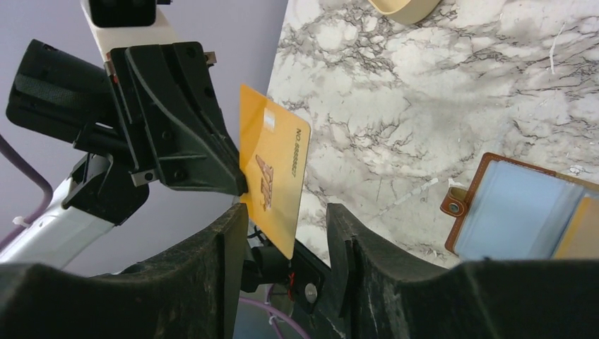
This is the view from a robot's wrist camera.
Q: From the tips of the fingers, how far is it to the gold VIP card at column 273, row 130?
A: 0.039 m
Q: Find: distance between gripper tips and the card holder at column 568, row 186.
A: 0.223 m
